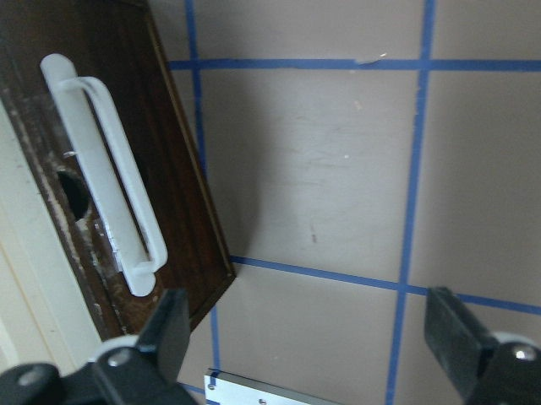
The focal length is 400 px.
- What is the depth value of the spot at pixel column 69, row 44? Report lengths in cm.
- Roughly 32.3 cm.
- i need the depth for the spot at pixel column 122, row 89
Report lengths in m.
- Roughly 0.370 m.
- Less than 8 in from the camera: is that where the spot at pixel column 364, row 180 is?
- No.
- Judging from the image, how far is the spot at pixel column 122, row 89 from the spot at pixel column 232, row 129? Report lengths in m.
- Roughly 0.121 m.
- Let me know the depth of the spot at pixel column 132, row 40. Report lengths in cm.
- Roughly 39.1 cm.
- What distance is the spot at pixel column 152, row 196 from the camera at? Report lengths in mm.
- Roughly 385 mm.
